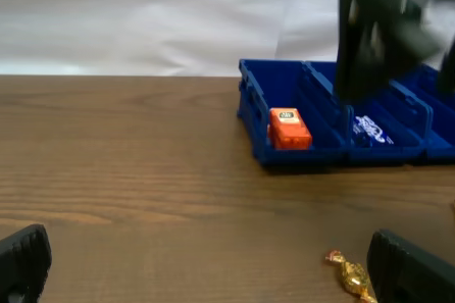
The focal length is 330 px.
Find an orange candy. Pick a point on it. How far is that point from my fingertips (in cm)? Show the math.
Where the fingertips would meet: at (202, 248), depth ≈ 9.6 cm
Orange candy: at (292, 128), depth ≈ 39.9 cm
Ahead = object depth - fingertip depth = 39.9 - 9.6 = 30.3 cm
Right of the fingertips ≈ 10.9 cm
Down from the fingertips ≈ -3.4 cm
Straight-line distance = √(ahead² + right² + down²) = √(30.3² + 10.9² + (-3.4)²) = 32.4 cm
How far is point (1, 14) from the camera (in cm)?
54.3
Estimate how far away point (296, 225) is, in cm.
32.8
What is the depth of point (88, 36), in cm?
57.2
